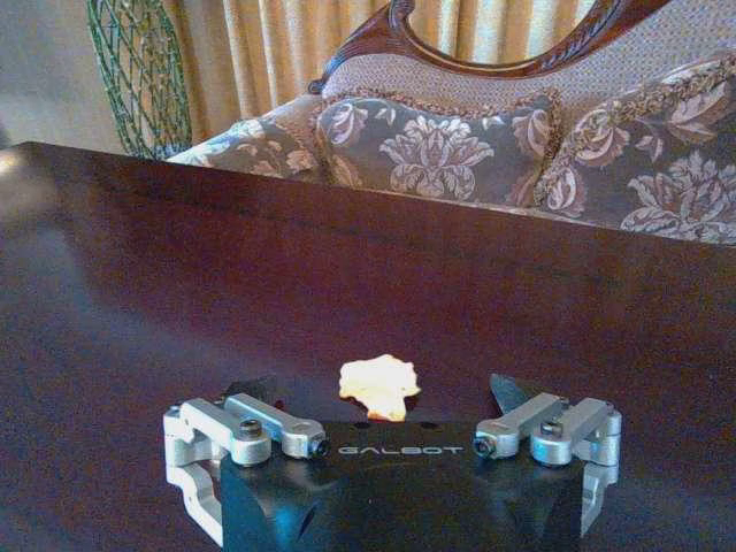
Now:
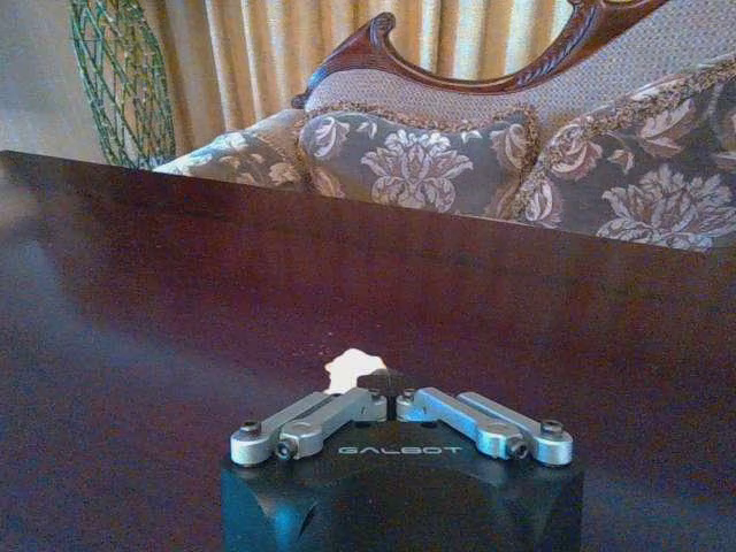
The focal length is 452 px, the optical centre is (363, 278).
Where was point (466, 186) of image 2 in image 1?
[486, 174]
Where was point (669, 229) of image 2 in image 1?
[699, 218]
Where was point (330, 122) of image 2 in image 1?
[348, 108]
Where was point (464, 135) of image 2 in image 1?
[485, 121]
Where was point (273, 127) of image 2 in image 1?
[290, 113]
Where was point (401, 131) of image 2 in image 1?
[421, 118]
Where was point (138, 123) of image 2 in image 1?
[155, 110]
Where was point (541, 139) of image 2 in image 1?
[564, 125]
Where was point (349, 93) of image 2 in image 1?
[366, 78]
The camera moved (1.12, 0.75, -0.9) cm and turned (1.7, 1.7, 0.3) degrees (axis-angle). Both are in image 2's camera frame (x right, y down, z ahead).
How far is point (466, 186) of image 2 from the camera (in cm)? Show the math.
Match in image 1: (486, 174)
Lens distortion: small
With the camera's turn undone = (486, 174) rotated by (-1.7, -1.7, -0.3) degrees = (470, 188)
Disparity in x = 470 - 466 = 4 px, too small to triangulate
Depth ≈ 126.8 cm
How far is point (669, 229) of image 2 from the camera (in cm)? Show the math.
Match in image 1: (699, 218)
Lens distortion: small
With the camera's turn undone = (699, 218) rotated by (-1.7, -1.7, -0.3) degrees = (677, 231)
Disparity in x = 677 - 669 = 8 px, too small to triangulate
Depth ≈ 106.7 cm
